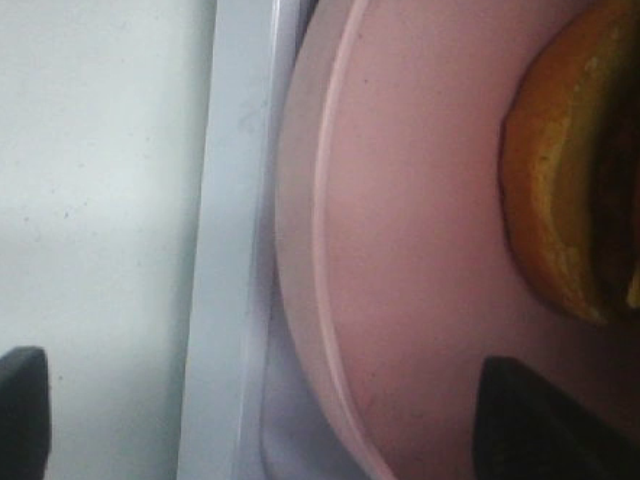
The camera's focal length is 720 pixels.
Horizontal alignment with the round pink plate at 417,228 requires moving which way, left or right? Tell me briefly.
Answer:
Right, that's it.
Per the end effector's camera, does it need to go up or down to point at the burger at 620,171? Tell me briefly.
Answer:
Up in the wrist-cam view.
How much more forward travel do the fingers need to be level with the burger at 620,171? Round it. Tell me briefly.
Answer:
Approx. 8cm.
